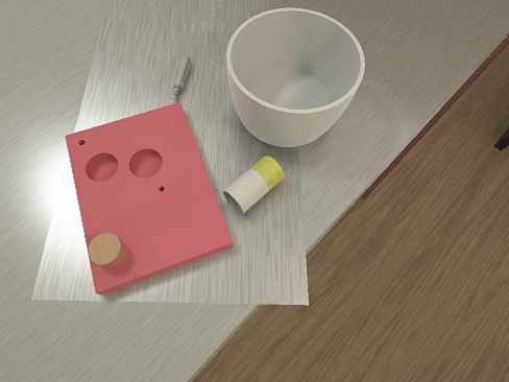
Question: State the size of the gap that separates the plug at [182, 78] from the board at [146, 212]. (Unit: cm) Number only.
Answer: 1.2

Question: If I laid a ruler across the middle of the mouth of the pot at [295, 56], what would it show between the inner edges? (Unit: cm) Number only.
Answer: 10.9

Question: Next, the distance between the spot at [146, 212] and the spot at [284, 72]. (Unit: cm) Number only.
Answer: 20.4

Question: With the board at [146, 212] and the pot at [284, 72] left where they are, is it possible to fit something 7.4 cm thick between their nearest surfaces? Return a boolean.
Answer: False

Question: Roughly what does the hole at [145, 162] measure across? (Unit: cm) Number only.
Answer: 3.0

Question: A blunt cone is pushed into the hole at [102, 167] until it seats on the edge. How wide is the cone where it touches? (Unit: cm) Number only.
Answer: 2.9

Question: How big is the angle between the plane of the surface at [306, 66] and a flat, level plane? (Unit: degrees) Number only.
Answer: 74

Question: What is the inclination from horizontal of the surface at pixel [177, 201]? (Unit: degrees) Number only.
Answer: 0

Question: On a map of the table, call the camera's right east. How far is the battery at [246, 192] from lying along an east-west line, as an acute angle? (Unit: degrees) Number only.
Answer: 44

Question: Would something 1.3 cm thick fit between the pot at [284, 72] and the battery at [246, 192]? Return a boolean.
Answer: True

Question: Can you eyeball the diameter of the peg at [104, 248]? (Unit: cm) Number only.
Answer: 2.4

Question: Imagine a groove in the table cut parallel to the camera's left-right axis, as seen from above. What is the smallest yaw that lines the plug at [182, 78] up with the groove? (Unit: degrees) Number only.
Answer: 79

